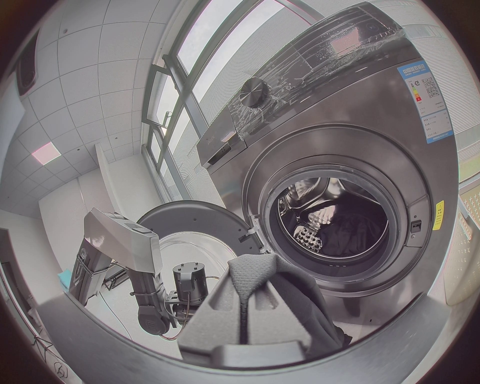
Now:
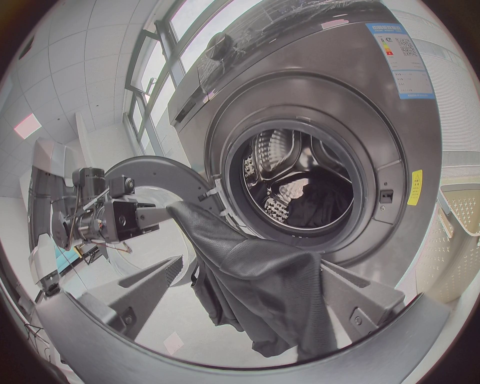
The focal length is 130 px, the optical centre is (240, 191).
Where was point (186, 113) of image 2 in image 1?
[220, 157]
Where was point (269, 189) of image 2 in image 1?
[298, 217]
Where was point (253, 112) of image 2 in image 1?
[296, 161]
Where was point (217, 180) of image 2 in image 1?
[255, 219]
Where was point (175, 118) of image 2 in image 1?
[207, 161]
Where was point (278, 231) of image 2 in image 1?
[316, 263]
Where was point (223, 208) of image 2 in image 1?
[262, 246]
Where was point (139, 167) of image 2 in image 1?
[178, 213]
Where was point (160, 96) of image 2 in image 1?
[176, 128]
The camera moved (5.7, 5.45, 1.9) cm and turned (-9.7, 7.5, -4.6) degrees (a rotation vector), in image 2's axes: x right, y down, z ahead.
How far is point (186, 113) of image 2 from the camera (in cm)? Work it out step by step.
Match in image 1: (220, 157)
Lens distortion: too large to triangulate
Depth by eye ≈ 30.9 cm
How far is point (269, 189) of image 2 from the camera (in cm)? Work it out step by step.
Match in image 1: (298, 217)
Lens distortion: small
Without the rotation = (298, 217) rotated by (9.7, -7.5, 4.6) degrees = (276, 198)
Parallax in y = 198 - 189 = 9 px, too small to triangulate
Depth by eye ≈ 63.7 cm
